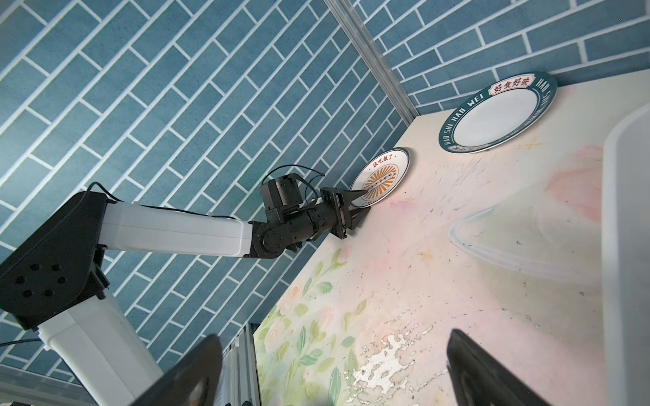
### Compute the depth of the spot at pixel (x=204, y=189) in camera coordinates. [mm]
528 mm

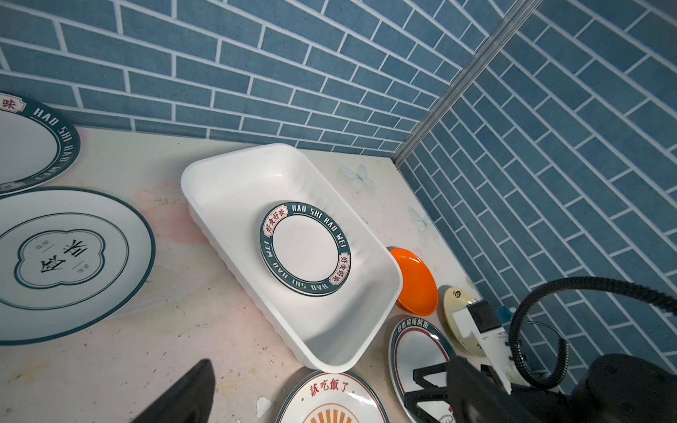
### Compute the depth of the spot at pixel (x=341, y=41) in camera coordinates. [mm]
465 mm

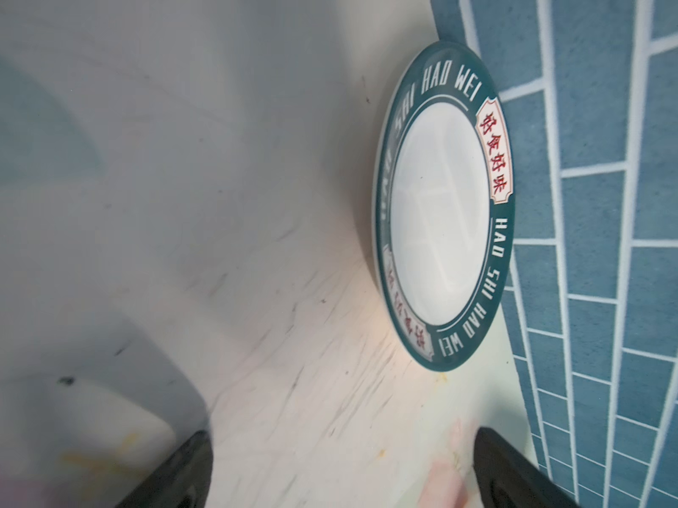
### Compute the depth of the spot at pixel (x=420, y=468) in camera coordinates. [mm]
195 mm

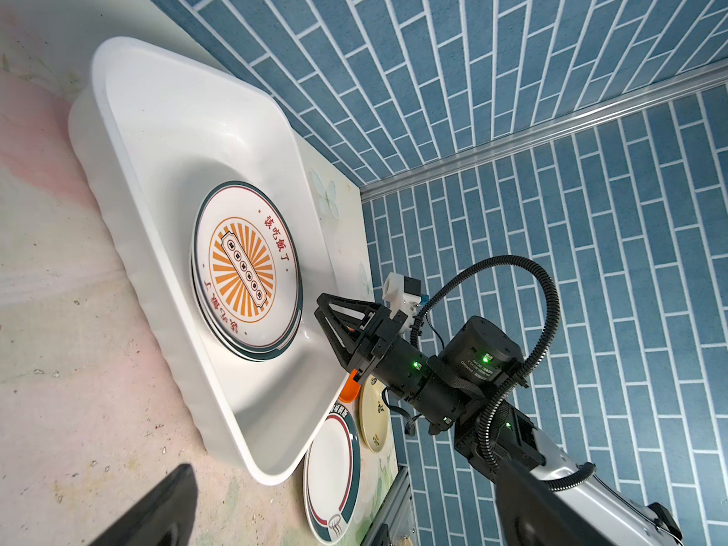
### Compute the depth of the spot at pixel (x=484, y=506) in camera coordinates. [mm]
738 mm

